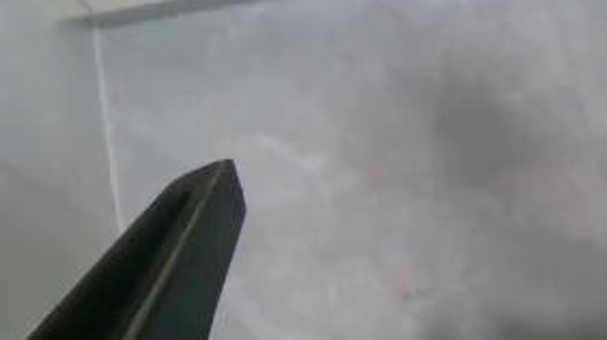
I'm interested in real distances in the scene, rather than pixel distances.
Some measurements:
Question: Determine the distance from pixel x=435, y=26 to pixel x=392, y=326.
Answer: Around 36.9 cm.

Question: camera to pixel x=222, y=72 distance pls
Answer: Around 87.2 cm.

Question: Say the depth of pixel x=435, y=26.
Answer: Around 86.0 cm.

